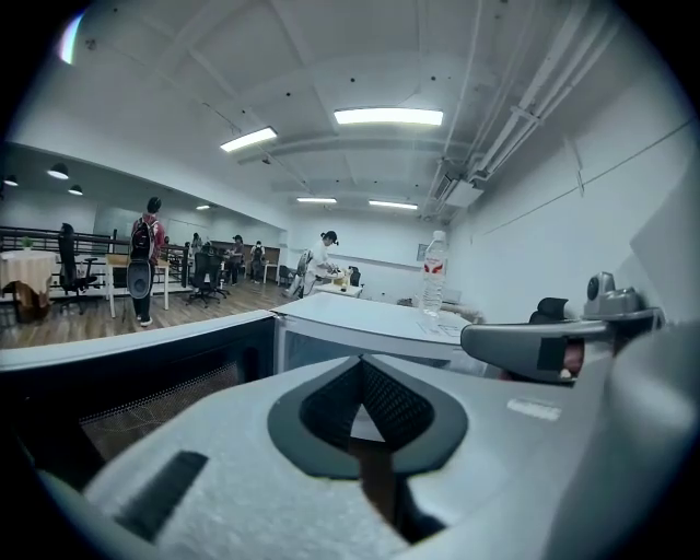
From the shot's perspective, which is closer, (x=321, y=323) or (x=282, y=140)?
(x=321, y=323)

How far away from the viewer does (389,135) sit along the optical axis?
2.30 meters

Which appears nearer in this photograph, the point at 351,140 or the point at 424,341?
the point at 424,341

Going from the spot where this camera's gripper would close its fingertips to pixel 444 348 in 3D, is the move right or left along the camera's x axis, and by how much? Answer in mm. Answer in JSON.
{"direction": "right", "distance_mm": 131}

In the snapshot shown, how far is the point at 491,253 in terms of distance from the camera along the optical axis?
2.30 m

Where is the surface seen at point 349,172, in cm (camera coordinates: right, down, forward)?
(-10.1, -267.7, 373.5)

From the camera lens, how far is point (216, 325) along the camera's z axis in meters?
0.15

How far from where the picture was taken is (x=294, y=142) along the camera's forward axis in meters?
2.77

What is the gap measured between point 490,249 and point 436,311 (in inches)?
115.67

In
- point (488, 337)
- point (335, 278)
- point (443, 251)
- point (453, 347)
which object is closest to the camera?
point (488, 337)

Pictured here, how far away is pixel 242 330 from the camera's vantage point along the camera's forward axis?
0.605ft

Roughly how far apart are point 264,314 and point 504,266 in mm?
2892

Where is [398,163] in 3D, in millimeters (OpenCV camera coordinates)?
(967, -2465, 3052)

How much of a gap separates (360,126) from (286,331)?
11.006 feet

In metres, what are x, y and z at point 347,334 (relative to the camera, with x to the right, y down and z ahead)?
(-0.009, 0.085, 0.245)

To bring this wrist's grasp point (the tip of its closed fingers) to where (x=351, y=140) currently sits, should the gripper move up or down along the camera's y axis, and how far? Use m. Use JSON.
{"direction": "up", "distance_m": 2.742}

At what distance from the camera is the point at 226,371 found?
0.17 metres

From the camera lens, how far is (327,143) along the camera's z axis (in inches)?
110.02

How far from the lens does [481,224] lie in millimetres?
2715

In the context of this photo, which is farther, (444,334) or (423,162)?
(423,162)

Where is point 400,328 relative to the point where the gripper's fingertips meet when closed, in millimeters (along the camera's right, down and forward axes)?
(71, 31, 154)

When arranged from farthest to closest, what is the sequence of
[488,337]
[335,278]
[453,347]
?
[335,278], [453,347], [488,337]

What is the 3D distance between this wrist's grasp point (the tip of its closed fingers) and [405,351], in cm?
15.1

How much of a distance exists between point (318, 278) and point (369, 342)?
229.4 cm

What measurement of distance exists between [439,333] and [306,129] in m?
3.89

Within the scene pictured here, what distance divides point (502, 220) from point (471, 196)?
0.93 m

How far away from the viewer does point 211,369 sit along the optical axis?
0.14 meters
